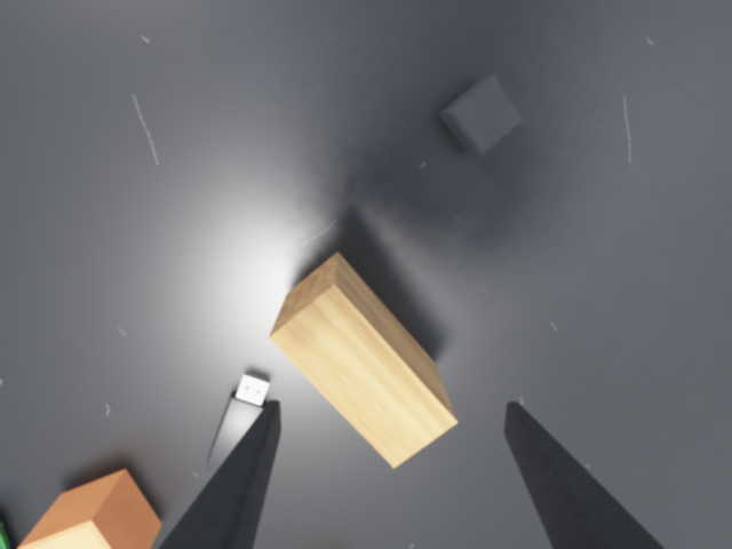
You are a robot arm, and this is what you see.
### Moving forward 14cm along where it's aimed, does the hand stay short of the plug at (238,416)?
no

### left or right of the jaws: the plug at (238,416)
left

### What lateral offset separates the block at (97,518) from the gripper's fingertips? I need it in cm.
12.2cm left

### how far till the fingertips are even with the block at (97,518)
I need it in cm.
~4.7cm

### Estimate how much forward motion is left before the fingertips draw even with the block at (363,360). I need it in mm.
~34mm

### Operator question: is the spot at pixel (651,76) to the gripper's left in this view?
no

